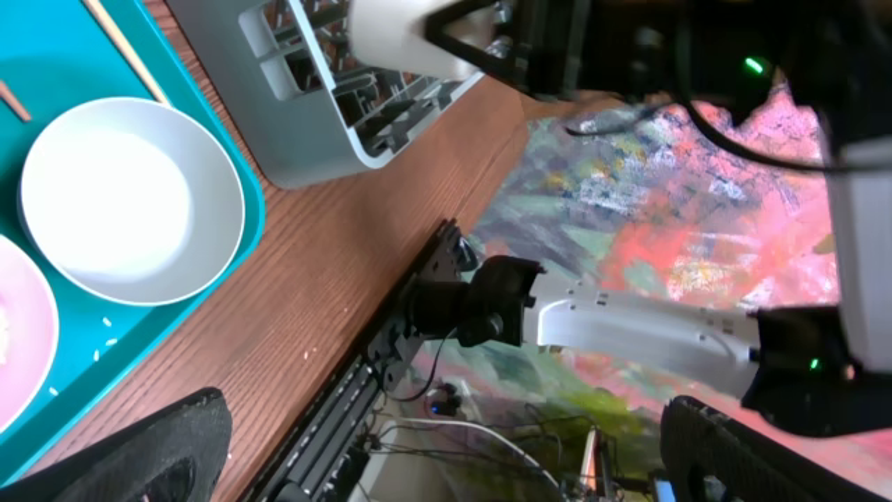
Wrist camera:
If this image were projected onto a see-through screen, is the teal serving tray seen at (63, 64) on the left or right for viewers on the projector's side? left
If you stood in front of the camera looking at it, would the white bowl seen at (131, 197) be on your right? yes
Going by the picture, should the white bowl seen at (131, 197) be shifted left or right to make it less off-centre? right
